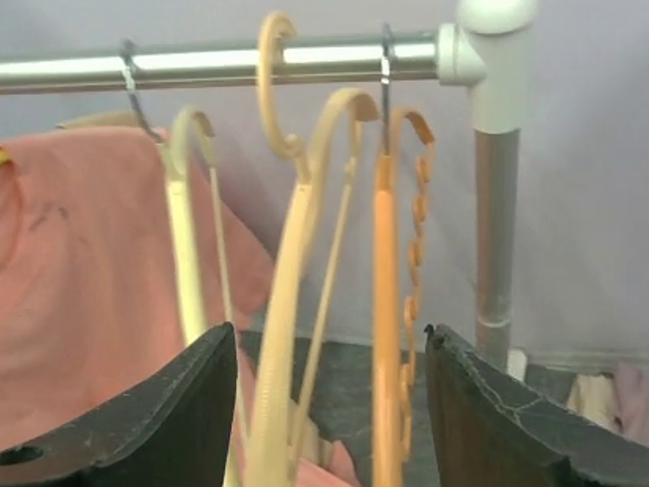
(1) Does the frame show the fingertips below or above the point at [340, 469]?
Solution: above
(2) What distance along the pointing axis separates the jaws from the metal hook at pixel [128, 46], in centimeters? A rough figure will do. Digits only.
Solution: 18
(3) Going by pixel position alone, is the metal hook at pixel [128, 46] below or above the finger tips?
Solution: above
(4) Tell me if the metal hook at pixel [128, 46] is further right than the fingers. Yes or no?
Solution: no
